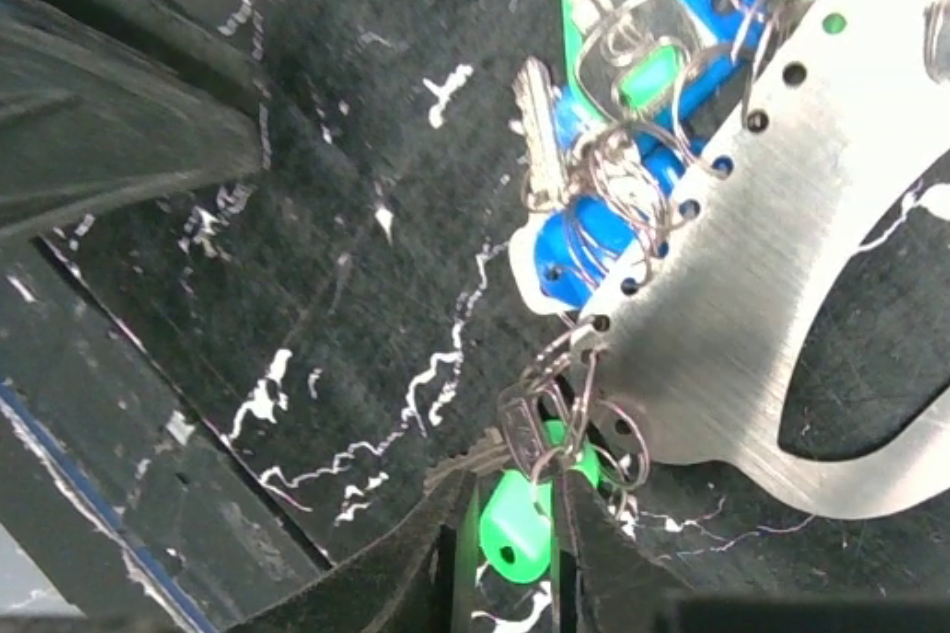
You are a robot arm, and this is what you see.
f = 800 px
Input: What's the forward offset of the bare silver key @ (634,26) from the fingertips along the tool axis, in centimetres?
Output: 7.2 cm
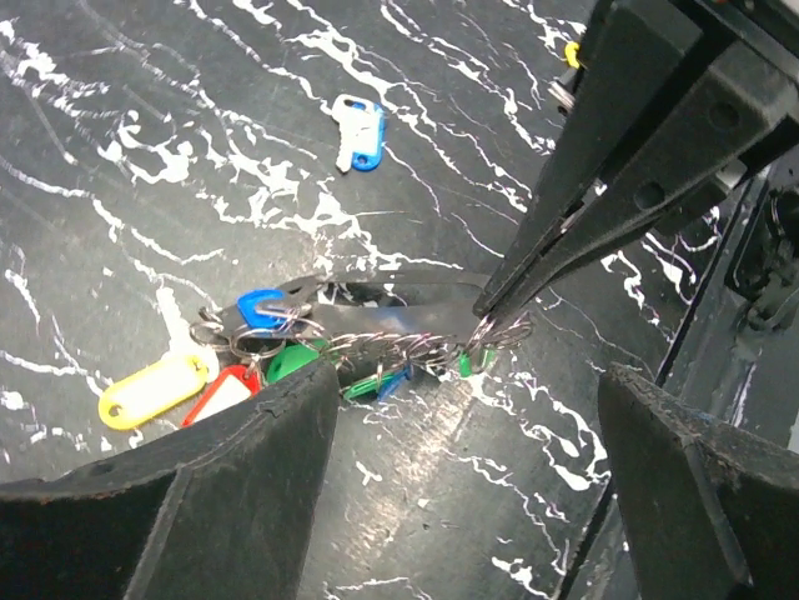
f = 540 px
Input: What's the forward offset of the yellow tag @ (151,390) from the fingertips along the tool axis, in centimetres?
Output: 5.1 cm
